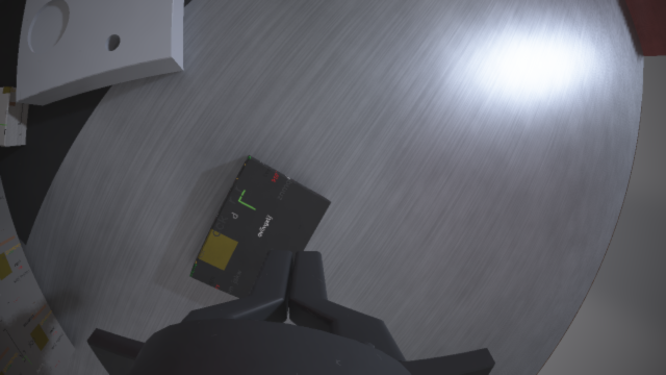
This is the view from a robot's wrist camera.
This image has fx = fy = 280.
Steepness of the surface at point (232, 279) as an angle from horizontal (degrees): 0
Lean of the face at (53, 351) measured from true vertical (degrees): 0
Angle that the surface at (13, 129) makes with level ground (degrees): 90
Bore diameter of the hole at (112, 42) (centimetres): 0.9
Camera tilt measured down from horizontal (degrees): 69
